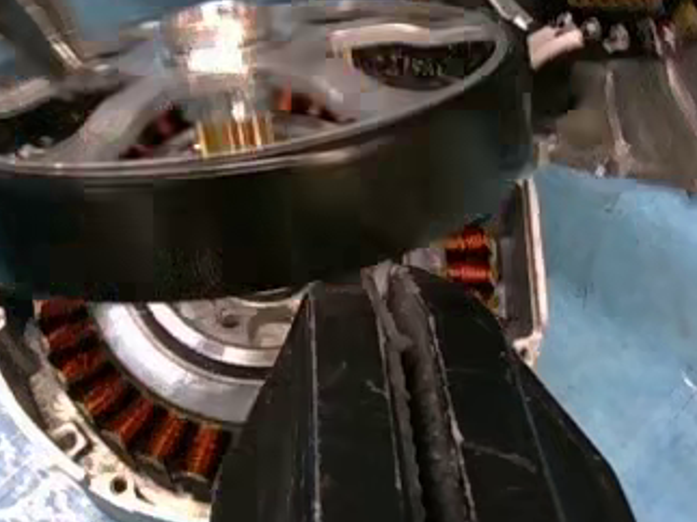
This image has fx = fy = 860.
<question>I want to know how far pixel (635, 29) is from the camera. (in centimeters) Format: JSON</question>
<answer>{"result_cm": 12.1}</answer>
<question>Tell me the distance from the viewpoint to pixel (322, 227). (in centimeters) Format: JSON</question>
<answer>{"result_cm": 7.6}</answer>
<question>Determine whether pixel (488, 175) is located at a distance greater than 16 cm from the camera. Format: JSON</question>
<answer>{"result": false}</answer>
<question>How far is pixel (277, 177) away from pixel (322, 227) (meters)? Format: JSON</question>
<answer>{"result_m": 0.006}</answer>
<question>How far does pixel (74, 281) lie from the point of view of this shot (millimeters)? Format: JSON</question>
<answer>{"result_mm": 82}</answer>
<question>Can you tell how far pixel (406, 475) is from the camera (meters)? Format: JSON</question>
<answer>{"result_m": 0.066}</answer>
